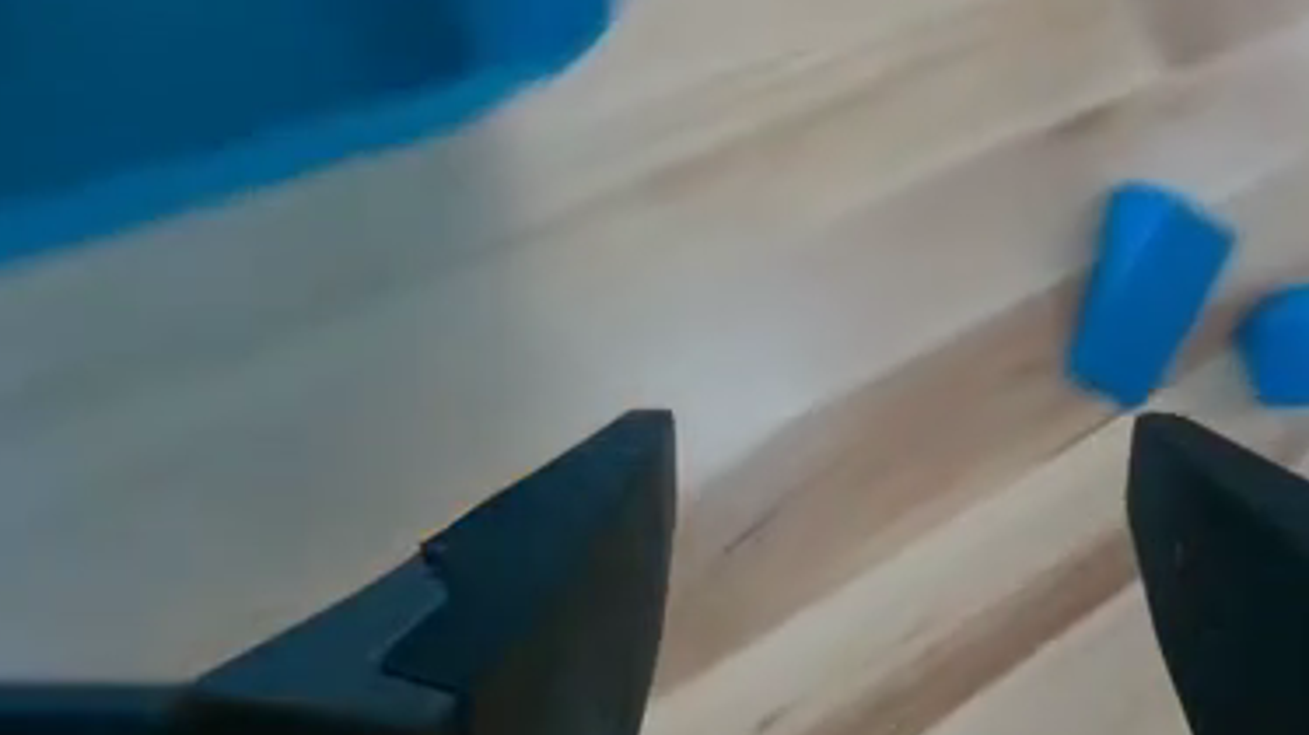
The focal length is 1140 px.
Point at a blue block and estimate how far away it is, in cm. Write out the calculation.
Pixel: (1167, 246)
Opposite edges: (1089, 389), (1183, 202)
Span in the image = √((1183 - 1089)² + (389 - 202)²) = 209 px
True span ≈ 6.1 cm
Depth = focal length · true span / span in the image = 1140 · 6.1 / 209 = 33.3 cm
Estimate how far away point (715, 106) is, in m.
0.295
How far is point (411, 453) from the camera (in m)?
0.252
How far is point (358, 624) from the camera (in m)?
0.064
